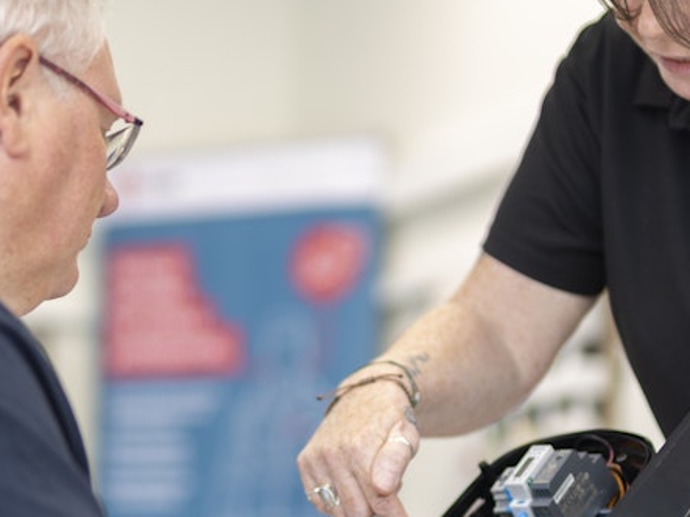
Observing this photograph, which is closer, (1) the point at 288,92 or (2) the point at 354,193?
(2) the point at 354,193

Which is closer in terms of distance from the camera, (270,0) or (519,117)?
(519,117)

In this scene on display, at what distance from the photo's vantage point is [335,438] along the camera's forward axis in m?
1.56

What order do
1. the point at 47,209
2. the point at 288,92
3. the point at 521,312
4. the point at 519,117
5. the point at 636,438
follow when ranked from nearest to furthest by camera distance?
the point at 47,209 < the point at 636,438 < the point at 521,312 < the point at 519,117 < the point at 288,92

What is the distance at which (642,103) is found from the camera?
1.76 m

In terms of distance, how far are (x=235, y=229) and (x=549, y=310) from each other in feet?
10.9

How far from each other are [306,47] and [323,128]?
38 cm

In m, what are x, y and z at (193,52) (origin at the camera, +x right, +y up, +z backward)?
(-0.52, 0.71, -5.97)

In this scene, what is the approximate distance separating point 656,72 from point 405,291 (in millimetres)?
3348

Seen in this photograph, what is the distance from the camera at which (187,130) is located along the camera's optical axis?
5900 millimetres

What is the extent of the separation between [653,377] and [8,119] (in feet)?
2.60

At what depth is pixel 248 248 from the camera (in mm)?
5129

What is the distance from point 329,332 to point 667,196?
129 inches

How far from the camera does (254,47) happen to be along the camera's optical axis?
6.10 metres

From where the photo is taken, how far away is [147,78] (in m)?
5.85

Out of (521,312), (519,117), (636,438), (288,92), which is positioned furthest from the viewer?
(288,92)

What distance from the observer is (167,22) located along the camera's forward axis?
5.94 m

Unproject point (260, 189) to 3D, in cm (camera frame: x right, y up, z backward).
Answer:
(-25, 21, -515)

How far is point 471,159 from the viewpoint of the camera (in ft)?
15.7

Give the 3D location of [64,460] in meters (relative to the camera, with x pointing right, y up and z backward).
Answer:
(-0.16, -0.12, -1.00)

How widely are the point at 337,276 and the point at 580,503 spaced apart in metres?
3.58

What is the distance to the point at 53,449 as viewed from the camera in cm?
99

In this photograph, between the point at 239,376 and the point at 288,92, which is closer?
the point at 239,376
